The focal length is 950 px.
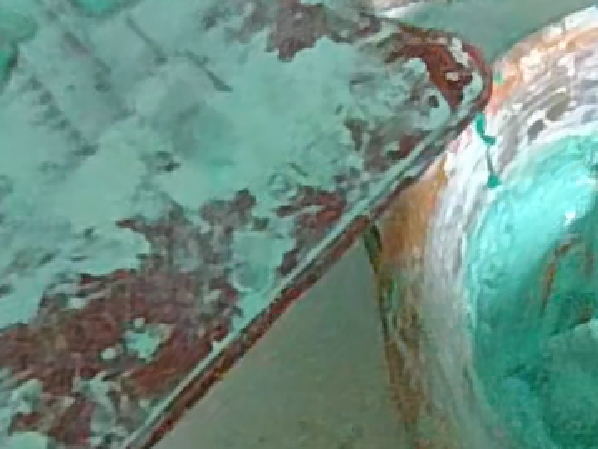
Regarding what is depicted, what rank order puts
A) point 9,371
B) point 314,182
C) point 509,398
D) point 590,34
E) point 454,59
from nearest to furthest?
point 9,371 < point 314,182 < point 454,59 < point 590,34 < point 509,398

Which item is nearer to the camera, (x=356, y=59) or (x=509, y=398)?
(x=356, y=59)

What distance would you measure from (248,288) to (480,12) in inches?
15.14

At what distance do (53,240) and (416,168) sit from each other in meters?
0.084

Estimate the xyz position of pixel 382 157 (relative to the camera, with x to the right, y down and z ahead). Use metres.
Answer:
(0.021, -0.017, 0.239)

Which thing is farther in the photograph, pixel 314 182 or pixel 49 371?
pixel 314 182

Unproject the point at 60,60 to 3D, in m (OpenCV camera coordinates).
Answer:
(-0.054, -0.038, 0.240)

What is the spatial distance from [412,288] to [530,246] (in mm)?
167

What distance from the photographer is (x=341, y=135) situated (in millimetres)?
240

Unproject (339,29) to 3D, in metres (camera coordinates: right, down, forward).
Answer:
(0.011, -0.052, 0.256)

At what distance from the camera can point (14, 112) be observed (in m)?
0.232

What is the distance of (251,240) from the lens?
225 mm

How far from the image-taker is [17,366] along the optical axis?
0.207m

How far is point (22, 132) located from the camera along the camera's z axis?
0.230 meters

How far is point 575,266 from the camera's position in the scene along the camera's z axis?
0.532m

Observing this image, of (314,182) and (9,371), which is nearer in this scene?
(9,371)

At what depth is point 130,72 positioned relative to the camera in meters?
0.241

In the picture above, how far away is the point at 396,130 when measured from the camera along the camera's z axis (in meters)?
0.244

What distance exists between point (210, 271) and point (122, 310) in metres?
0.020

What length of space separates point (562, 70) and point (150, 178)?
0.239m

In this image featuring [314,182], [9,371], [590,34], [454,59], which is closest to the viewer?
[9,371]

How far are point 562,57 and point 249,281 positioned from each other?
230 mm

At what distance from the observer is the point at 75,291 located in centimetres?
21.5
